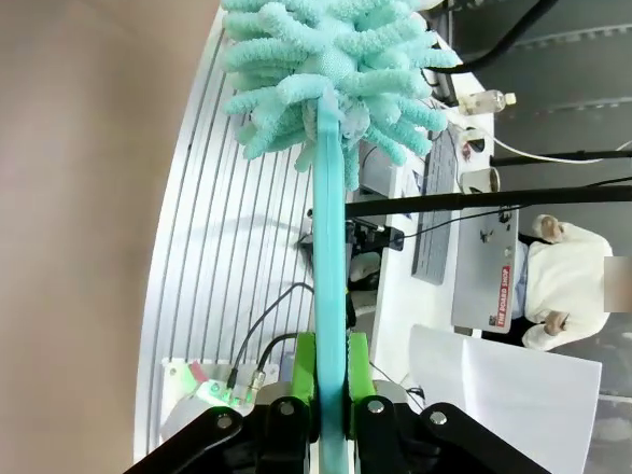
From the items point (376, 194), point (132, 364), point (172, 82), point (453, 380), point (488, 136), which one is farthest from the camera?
point (488, 136)

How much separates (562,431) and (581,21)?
113.00 inches

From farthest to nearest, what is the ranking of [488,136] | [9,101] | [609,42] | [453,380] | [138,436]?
[609,42] → [488,136] → [453,380] → [138,436] → [9,101]

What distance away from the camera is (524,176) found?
233.7 cm

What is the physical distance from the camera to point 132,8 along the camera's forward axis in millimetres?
405

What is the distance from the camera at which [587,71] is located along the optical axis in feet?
6.662

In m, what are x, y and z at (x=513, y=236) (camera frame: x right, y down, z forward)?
(0.481, -0.004, 0.873)

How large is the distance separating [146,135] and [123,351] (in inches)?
10.26

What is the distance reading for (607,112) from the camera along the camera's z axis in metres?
1.923

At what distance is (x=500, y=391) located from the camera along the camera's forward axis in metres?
0.591

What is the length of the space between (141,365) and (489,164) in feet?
3.986

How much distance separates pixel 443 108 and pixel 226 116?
62.0cm

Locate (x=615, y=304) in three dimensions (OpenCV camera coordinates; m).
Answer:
(1.142, 0.245, 1.161)

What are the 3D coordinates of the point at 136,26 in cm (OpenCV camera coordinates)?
(-22.7, -27.0, 41.1)

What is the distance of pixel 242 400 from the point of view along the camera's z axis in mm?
596

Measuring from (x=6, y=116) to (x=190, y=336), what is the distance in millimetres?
444

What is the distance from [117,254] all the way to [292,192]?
0.430m

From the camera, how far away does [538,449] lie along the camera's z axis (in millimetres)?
567

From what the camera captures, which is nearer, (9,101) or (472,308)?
(9,101)

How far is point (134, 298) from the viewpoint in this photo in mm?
420

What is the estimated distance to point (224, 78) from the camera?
665mm

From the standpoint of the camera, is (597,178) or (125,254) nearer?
(125,254)
